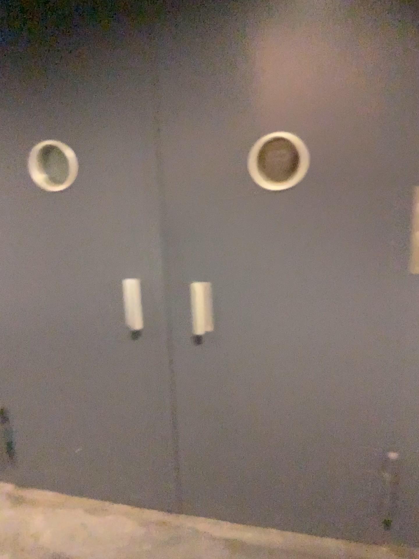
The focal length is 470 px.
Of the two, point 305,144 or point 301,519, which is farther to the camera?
point 301,519

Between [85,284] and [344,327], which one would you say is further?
[85,284]

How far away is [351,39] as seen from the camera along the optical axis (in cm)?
150

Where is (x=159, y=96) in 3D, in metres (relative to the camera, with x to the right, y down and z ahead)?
(-0.18, -0.64, 1.70)

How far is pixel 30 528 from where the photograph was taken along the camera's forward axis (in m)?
2.07

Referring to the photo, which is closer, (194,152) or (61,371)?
(194,152)

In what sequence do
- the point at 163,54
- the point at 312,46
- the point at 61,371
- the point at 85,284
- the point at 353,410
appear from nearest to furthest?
the point at 312,46 < the point at 163,54 < the point at 353,410 < the point at 85,284 < the point at 61,371

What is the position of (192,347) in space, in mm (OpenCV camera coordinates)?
(-68, 302, 1931)

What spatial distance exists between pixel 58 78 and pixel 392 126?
1217 mm

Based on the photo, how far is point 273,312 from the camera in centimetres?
180

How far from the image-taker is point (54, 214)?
1.91m

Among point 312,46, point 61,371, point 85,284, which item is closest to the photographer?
point 312,46

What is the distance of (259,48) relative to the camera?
157 centimetres

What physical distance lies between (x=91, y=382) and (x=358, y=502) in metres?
1.23

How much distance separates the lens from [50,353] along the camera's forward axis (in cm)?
210

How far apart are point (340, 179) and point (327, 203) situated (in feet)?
0.30

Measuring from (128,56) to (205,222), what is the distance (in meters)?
0.65

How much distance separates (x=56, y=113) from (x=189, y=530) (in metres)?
1.80

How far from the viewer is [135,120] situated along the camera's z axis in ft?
5.72

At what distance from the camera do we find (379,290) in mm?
1665

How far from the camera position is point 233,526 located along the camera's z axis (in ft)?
6.68

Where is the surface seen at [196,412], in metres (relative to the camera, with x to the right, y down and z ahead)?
(-0.05, 0.59, 2.01)

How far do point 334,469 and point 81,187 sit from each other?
152 centimetres
